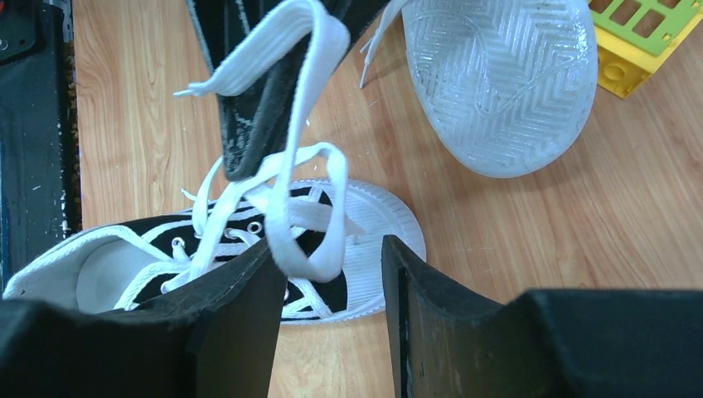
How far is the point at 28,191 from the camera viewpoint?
0.318m

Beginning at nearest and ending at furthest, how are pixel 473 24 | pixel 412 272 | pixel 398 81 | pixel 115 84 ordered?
1. pixel 412 272
2. pixel 473 24
3. pixel 398 81
4. pixel 115 84

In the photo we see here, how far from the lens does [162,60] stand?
0.315 m

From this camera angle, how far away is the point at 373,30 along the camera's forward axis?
27.7cm

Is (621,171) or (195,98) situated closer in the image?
(621,171)

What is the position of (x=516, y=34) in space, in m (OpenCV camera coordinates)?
(0.088, -0.085, 0.185)

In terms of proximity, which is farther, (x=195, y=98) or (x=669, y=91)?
(x=195, y=98)

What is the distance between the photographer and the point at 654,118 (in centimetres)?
22.3

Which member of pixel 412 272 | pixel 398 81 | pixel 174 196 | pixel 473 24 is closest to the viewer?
pixel 412 272

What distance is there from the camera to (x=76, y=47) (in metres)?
0.341

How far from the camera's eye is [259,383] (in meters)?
0.105

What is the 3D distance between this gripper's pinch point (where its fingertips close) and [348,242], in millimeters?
58

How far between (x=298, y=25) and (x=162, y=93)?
0.260 metres

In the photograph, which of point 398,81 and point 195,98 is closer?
point 398,81

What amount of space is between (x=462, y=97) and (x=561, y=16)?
0.197 feet

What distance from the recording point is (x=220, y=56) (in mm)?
124

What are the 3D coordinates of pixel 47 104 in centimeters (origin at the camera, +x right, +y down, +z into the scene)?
(-28.4, -8.7, 33.3)

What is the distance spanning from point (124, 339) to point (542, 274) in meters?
0.233

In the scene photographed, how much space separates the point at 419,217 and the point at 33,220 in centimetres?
33.4

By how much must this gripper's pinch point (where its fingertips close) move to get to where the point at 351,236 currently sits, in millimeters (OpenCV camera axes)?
(8, 5, 57)

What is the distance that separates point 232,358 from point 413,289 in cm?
4.5

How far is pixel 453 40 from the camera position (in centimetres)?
20.6

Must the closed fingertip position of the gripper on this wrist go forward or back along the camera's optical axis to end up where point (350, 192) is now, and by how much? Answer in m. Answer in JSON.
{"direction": "forward", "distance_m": 0.068}

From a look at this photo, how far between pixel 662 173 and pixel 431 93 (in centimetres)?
15.1

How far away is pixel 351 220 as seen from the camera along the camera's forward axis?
0.684 ft

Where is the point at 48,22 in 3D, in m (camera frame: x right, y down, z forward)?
(-0.299, -0.174, 0.352)

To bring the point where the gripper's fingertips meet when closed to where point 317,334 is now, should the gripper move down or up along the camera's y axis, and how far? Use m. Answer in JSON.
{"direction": "down", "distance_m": 0.076}
